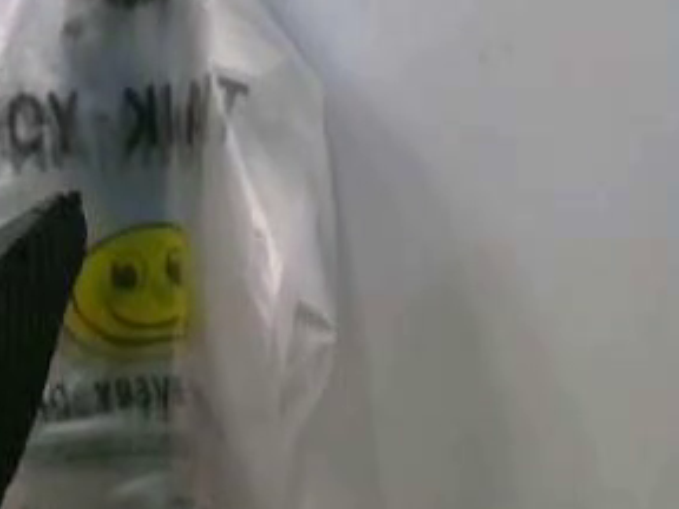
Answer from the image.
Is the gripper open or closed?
It can't be told for sure, because only one dark finger is visible at the left edge.
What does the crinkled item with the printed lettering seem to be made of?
It seems to be made of thin, see-through plastic.
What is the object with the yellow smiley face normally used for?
It is normally used for carrying things such as shopping or takeaway food.
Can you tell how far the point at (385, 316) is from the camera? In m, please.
0.527
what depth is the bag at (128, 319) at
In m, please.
0.497
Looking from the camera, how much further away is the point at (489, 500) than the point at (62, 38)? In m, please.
0.072
